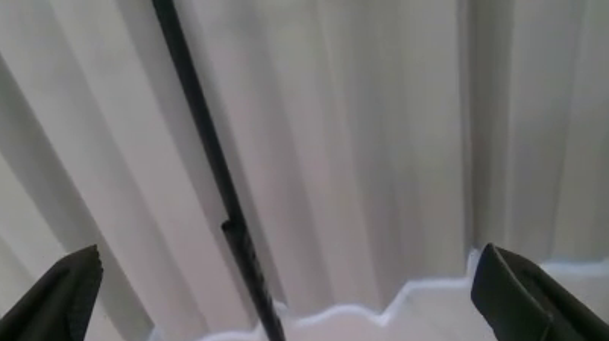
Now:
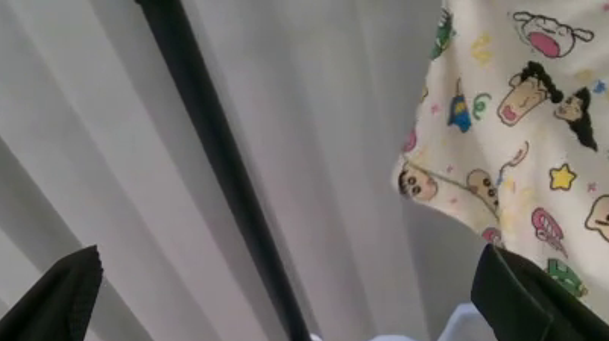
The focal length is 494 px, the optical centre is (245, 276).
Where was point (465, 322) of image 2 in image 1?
[414, 295]
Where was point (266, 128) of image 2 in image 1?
[242, 100]
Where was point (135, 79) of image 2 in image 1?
[140, 50]
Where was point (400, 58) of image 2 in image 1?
[350, 51]
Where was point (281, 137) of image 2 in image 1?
[254, 109]
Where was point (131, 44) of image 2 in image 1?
[138, 22]
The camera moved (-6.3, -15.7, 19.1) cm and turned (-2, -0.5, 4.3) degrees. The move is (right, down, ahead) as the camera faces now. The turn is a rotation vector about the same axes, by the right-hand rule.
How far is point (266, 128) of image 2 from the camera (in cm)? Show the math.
Same point in image 1: (242, 100)
Lens distortion: small
Without the rotation = (242, 100) rotated by (2, 0.5, -4.3) degrees = (232, 81)
Disparity in y = 81 - 128 = -47 px
Pixels from centre = 81 - 276 = -195 px
Depth = (focal length × move down - pixels from centre × move ahead) / disparity = (494 × (-15.7) - (-195) × 19.1) / (-47) = (-7755.8 - (-3724.5)) / (-47) = -4031.3 / (-47) = 85.8 cm
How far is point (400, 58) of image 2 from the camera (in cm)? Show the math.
Same point in image 1: (350, 51)
Lens distortion: small
Without the rotation = (350, 51) rotated by (2, 0.5, -4.3) degrees = (338, 22)
Disparity in x = 338 - 400 = -62 px
Pixels from centre = 338 - 245 = 93 px
Depth = (focal length × move right - pixels from centre × move ahead) / disparity = (494 × (-6.3) - 93 × 19.1) / (-62) = (-3112.2 - 1776.3) / (-62) = -4888.5 / (-62) = 78.8 cm
